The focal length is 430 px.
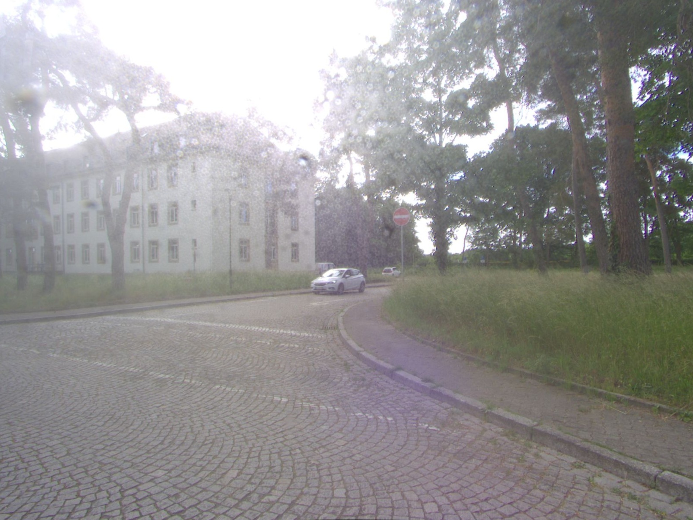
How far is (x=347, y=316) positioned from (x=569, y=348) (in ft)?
25.6

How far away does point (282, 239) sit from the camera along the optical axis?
47833 millimetres

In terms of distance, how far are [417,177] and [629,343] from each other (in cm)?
1467

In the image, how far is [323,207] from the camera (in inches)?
3131

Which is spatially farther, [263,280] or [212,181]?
[212,181]

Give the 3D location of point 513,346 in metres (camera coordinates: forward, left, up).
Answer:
(6.48, -2.58, -1.28)

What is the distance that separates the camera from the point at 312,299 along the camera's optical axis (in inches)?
806

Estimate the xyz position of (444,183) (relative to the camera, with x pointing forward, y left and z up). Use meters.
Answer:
(18.47, -4.26, 3.19)

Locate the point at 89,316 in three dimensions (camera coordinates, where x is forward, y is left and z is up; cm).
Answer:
(1425, 855, -183)

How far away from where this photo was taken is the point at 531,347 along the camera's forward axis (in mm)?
6111

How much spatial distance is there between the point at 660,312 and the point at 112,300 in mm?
18177

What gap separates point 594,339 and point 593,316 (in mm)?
755

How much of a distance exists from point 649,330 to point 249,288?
2132 cm

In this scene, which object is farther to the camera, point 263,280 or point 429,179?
point 263,280

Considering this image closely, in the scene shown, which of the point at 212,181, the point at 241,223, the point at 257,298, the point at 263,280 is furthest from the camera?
the point at 241,223

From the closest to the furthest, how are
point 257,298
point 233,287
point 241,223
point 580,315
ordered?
point 580,315, point 257,298, point 233,287, point 241,223

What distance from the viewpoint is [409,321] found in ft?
32.0

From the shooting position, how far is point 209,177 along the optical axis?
129ft

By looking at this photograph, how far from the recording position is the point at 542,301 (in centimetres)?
651

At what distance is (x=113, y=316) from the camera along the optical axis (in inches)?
549

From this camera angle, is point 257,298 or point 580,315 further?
point 257,298

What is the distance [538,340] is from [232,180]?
38.7 meters

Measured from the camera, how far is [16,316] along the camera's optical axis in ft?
44.8
